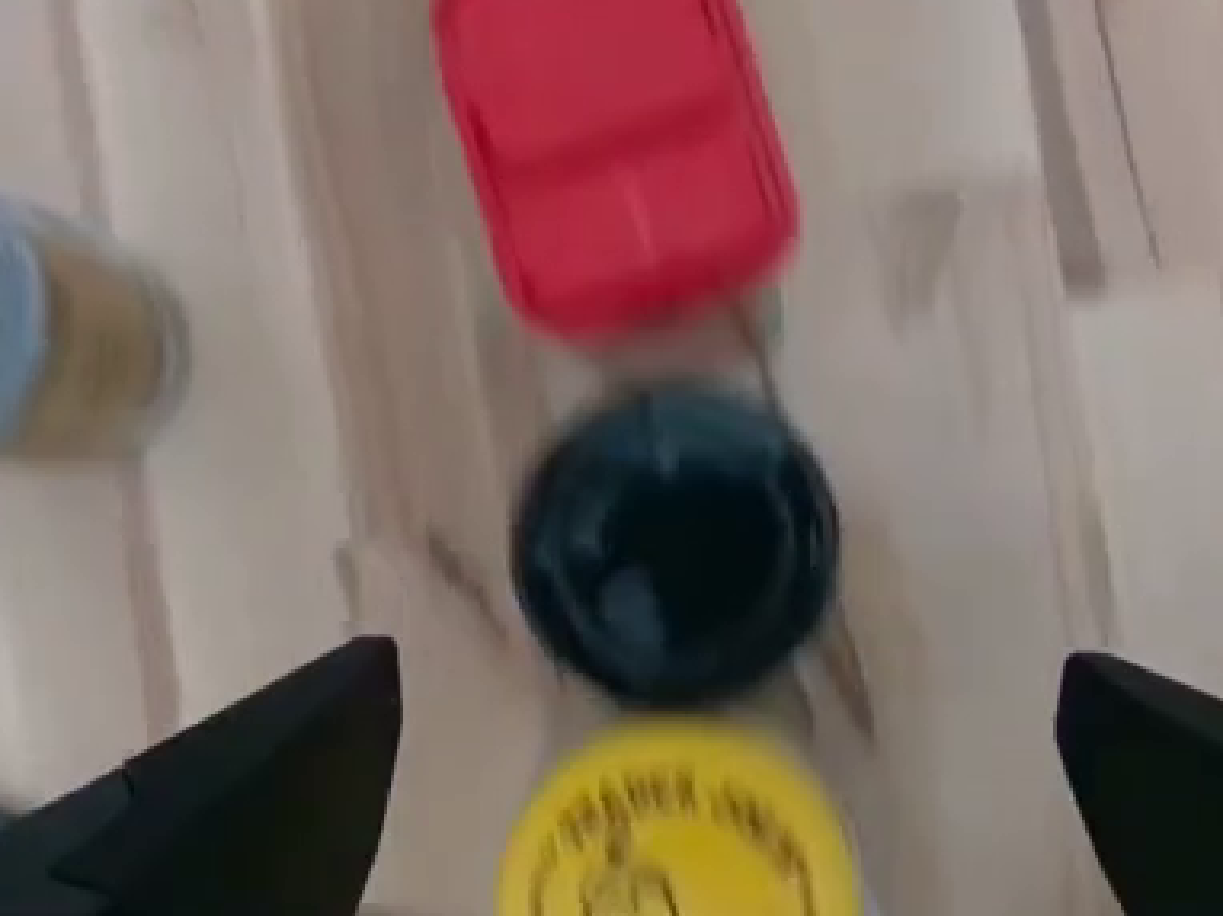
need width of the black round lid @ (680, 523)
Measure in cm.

About 4.3 cm, judging by the image.

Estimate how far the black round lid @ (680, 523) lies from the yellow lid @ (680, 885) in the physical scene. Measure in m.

Looks like 0.047 m.

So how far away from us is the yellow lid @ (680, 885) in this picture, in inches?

The yellow lid @ (680, 885) sits about 5.2 in away.

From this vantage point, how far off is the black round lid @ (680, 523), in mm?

It's 136 mm away.

